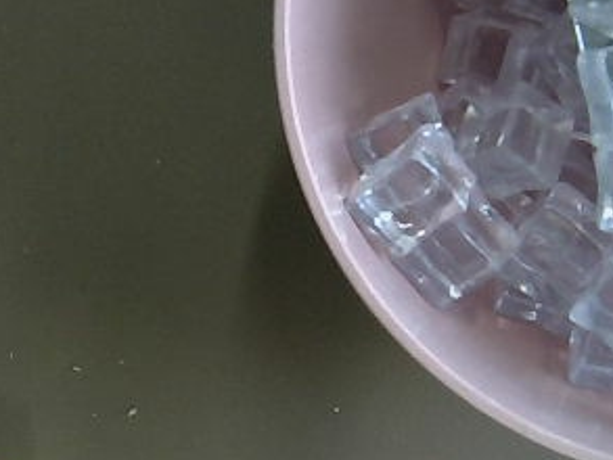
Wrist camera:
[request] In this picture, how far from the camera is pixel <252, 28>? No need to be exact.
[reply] 0.32 metres.
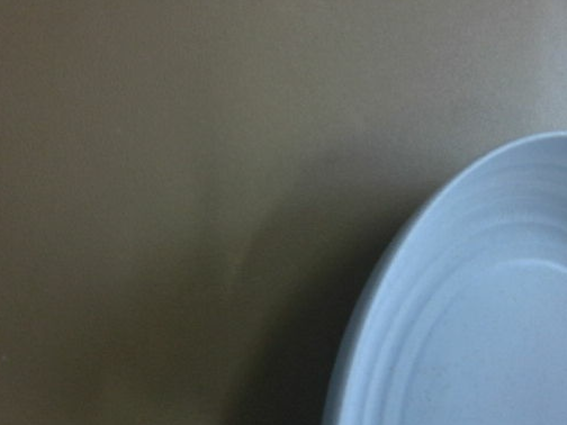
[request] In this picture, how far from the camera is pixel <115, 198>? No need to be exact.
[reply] 0.15 metres.
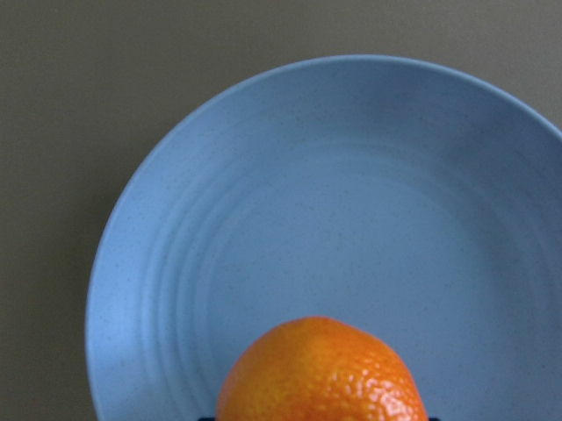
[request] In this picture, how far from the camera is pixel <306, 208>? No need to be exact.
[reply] 0.20 metres.
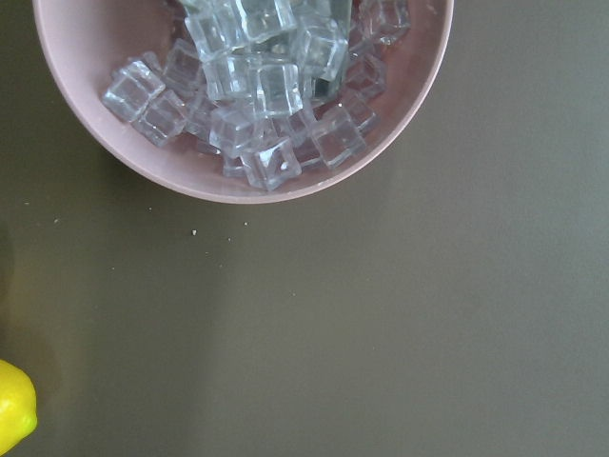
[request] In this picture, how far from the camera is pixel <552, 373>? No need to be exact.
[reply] 0.33 metres.
